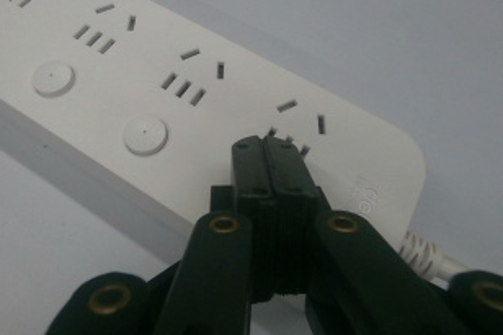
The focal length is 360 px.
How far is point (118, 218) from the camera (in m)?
0.139
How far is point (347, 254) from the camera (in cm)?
6.3
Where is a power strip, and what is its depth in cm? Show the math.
Location: (134, 89)
Endpoints: (121, 188), (203, 28)
Size in the image = sqrt((203 - 121)^2 + (188 - 28)^2) = 180 px
Actual size ≈ 6.7 cm
Distance = focal length * actual size / size in the image = 360 * 6.7 / 180 = 13.4 cm
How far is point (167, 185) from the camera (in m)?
0.112
